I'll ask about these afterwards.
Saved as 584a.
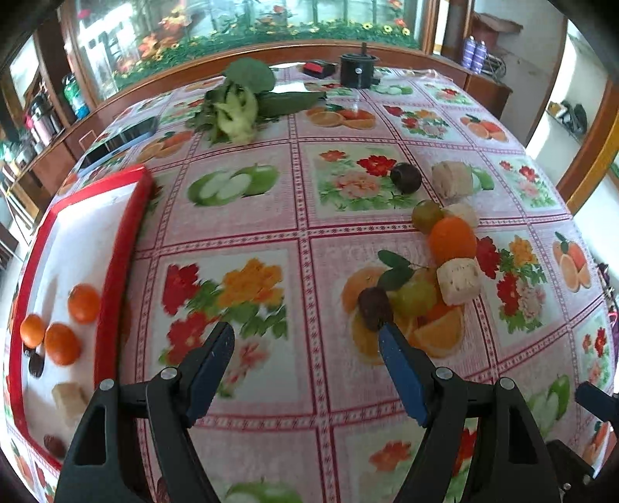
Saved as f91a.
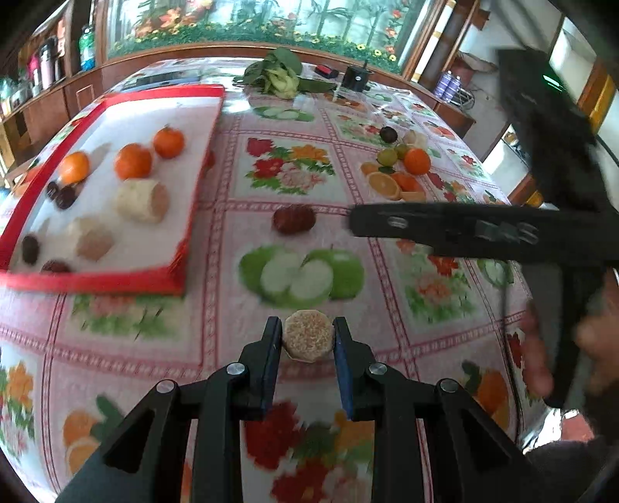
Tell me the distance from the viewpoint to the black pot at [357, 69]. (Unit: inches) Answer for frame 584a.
11.5

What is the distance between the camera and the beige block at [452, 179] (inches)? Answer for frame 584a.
6.3

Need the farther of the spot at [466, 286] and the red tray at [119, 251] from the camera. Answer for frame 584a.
red tray at [119, 251]

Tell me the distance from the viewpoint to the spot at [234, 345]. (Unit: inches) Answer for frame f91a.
4.8

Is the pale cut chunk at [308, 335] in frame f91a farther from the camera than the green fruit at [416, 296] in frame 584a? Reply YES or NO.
NO

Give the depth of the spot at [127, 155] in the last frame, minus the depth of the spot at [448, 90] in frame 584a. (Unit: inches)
-7.2

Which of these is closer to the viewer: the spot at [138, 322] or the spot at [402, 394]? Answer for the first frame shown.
spot at [402, 394]

